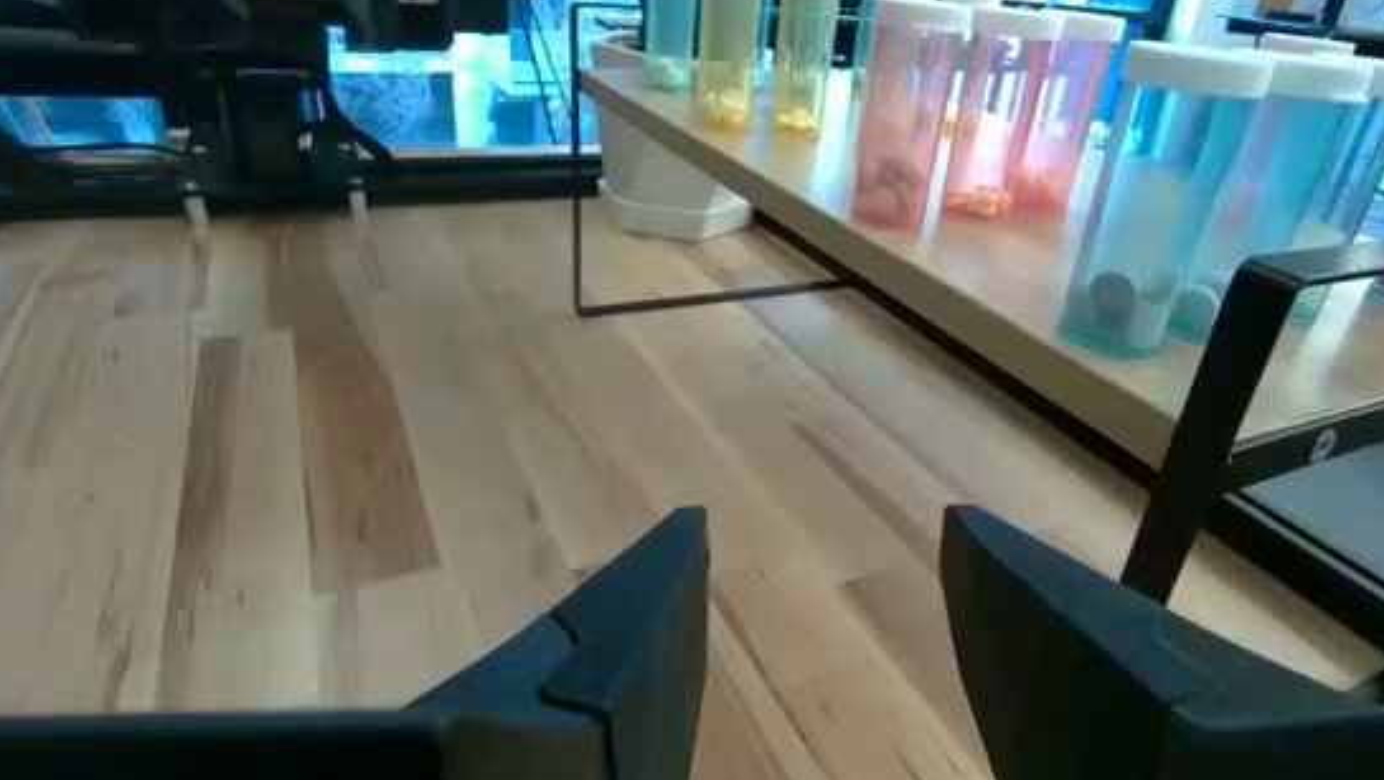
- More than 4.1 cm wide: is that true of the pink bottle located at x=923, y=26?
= no
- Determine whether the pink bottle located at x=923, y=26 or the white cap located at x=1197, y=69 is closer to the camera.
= white cap
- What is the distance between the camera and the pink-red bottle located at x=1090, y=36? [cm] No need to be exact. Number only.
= 25
